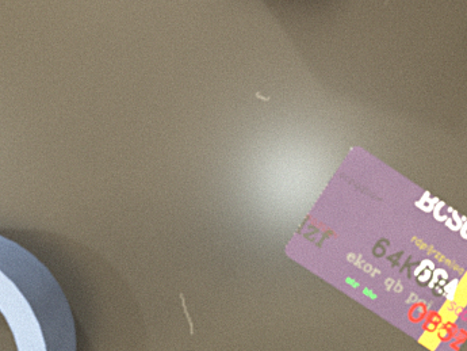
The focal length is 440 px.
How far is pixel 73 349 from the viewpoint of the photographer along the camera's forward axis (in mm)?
188

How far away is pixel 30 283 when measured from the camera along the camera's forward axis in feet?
0.573

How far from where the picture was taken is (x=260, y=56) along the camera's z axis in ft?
0.595

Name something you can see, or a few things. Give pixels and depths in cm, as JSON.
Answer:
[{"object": "card", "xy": [402, 252], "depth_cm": 17.7}]

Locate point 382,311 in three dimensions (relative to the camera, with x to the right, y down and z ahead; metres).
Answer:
(0.063, 0.057, 0.178)

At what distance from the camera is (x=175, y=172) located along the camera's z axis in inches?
7.29

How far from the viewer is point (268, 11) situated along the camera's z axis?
0.181 meters

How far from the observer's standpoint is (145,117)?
0.186 m

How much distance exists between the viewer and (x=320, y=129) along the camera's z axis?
180mm

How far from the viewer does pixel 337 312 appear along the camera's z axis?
0.593ft
